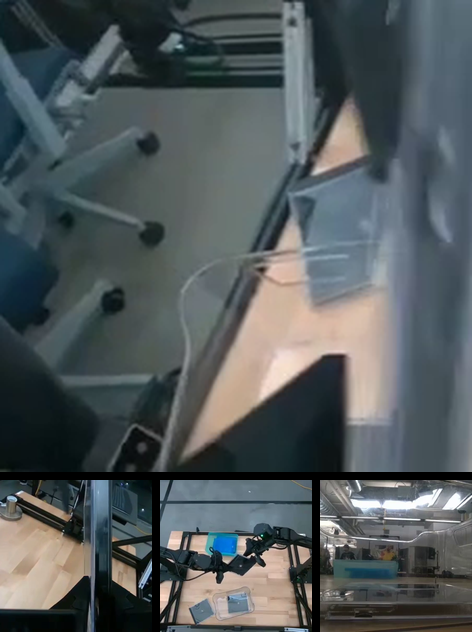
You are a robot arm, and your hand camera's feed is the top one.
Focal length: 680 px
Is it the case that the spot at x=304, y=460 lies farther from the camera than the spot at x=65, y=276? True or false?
false
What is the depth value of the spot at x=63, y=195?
2.14 metres
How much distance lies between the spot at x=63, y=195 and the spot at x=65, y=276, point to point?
0.24 metres
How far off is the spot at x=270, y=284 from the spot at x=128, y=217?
1.46 metres
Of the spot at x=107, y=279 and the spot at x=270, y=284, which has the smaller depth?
the spot at x=270, y=284
